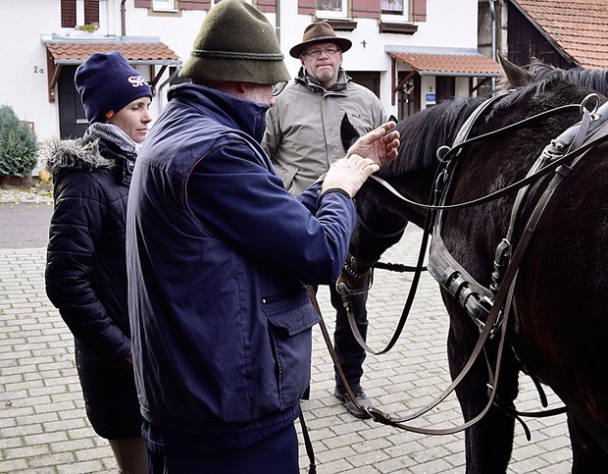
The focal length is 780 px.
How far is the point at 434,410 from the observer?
15.5ft

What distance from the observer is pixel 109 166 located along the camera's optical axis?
9.35 feet

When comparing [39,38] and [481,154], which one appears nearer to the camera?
[481,154]

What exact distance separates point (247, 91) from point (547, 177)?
95cm

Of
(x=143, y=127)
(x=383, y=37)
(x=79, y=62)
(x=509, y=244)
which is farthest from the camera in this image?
(x=383, y=37)

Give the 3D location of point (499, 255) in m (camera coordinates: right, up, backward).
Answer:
(0.61, -0.06, -2.42)

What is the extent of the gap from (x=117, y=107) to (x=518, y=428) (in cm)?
296

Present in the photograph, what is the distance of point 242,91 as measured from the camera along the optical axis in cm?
209

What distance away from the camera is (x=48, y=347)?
19.1ft

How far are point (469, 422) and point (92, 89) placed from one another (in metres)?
1.87

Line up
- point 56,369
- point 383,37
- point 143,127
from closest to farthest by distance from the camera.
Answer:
point 143,127, point 56,369, point 383,37

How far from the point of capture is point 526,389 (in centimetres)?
507

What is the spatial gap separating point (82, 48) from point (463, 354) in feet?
46.1

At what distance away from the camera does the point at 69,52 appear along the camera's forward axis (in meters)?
15.0

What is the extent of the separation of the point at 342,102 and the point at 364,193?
4.47ft

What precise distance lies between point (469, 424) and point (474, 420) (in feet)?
0.13

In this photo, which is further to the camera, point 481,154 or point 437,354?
point 437,354

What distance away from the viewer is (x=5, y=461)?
3928mm

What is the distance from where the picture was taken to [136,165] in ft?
6.97

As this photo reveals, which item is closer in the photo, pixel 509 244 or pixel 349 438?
pixel 509 244

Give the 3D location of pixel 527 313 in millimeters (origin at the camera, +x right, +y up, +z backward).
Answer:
(691, -237, -2406)

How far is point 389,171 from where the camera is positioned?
343 cm

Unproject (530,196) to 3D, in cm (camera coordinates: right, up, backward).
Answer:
(69, 12, -236)
